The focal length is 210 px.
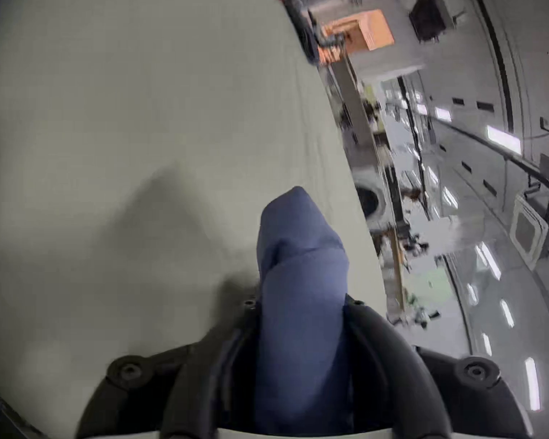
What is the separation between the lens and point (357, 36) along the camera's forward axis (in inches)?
154.37

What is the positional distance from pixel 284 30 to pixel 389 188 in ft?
4.67

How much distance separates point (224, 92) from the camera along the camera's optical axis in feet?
0.65

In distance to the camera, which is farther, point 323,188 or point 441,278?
point 441,278

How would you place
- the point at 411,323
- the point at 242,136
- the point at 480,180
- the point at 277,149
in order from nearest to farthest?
the point at 242,136 → the point at 277,149 → the point at 411,323 → the point at 480,180

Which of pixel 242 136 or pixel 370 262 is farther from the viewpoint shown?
pixel 370 262

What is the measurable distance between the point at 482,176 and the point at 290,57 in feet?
31.99

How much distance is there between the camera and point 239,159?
216mm

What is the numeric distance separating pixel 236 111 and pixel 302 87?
0.36 m

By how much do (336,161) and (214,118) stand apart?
57.9 cm

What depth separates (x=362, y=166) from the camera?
59.87 inches

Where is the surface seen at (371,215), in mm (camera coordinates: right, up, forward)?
(863, 23, 1690)

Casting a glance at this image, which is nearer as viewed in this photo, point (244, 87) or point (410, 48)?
point (244, 87)

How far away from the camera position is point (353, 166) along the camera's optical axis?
159.5 cm

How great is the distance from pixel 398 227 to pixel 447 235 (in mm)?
5542

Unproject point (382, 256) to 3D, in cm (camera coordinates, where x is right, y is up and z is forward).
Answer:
(273.2, -100.1, 472.2)

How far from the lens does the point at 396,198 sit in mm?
1500

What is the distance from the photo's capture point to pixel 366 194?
63.16 inches

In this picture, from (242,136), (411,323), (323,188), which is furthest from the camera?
(411,323)

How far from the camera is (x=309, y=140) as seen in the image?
441 mm

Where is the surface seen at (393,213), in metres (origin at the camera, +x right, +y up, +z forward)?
(1.032, 0.040, 1.583)

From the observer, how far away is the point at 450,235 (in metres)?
5.41

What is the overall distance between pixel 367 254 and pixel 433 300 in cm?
516.4
